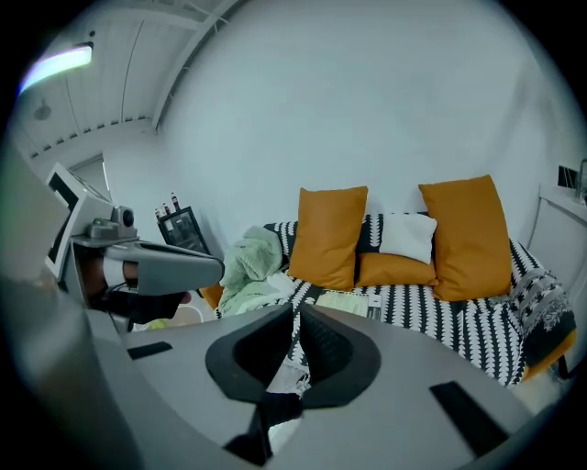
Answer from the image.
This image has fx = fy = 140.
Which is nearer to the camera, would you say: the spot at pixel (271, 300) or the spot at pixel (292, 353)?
spot at pixel (292, 353)
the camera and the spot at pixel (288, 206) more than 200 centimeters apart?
no
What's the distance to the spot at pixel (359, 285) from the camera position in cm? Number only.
61.8
